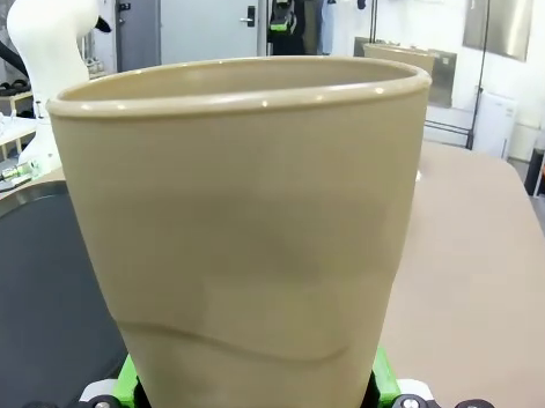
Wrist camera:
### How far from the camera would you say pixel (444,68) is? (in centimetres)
338.8 centimetres

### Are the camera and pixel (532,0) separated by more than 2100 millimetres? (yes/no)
Yes

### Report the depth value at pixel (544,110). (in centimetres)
319.3 centimetres

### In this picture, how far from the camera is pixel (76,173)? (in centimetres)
6.5 centimetres

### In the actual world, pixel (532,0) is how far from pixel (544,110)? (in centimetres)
99.6 centimetres

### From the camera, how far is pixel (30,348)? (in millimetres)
218 millimetres

